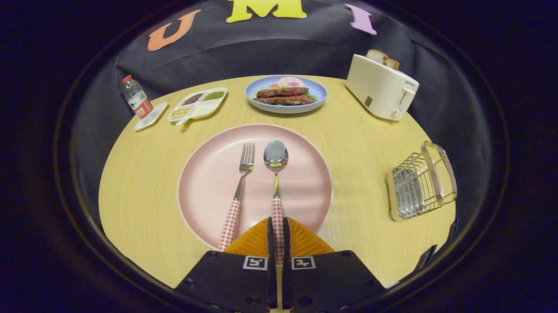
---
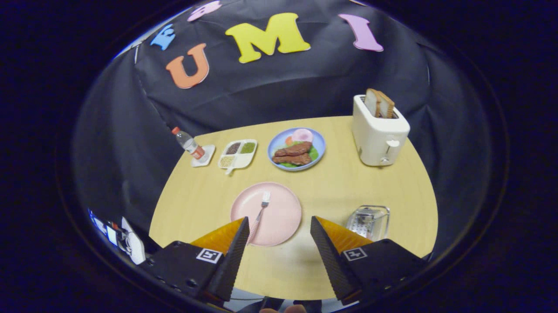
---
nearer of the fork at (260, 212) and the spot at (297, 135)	the fork at (260, 212)
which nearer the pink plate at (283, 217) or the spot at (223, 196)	the pink plate at (283, 217)
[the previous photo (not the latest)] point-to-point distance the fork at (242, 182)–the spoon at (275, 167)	0.051m
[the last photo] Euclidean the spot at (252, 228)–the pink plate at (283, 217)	0.089m
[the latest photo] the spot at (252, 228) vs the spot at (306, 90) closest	the spot at (252, 228)
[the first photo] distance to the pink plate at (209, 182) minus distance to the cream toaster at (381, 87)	-0.046m
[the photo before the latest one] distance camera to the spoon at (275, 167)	0.194m
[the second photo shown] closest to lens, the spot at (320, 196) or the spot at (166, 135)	the spot at (320, 196)
